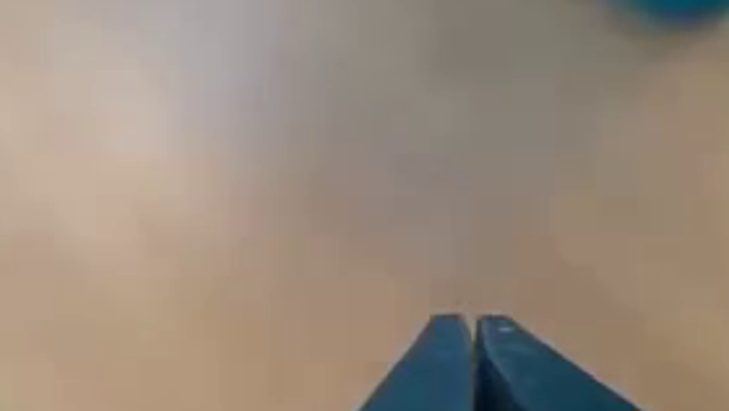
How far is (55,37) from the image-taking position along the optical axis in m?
0.262

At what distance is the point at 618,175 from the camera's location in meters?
0.187

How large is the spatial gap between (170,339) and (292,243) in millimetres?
39

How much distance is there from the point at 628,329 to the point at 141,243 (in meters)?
0.125

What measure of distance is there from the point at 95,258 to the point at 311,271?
63mm

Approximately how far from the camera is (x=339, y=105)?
218 millimetres

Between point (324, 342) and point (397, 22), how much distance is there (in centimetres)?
8.5

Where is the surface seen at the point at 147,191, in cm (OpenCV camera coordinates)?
(-5.8, -0.4, 23.0)

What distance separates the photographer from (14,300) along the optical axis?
0.766 ft

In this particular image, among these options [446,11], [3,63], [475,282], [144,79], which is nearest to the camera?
[475,282]

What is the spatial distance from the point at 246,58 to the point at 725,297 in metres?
0.138

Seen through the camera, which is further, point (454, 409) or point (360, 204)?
point (360, 204)

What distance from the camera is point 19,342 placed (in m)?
0.228

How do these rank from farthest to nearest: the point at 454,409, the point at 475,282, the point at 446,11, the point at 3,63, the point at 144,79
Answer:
the point at 3,63, the point at 144,79, the point at 446,11, the point at 475,282, the point at 454,409

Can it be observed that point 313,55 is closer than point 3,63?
Yes

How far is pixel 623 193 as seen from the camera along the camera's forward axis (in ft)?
0.607

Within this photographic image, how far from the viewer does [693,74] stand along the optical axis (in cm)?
18.8

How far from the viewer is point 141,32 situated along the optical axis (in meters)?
0.251

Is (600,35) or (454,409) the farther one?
(600,35)

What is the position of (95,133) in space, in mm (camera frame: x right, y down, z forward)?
(-76, -20, 243)

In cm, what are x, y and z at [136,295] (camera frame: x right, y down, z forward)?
(-5.8, 2.3, 22.0)

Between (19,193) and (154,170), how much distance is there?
0.045 meters

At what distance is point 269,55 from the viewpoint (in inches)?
9.11
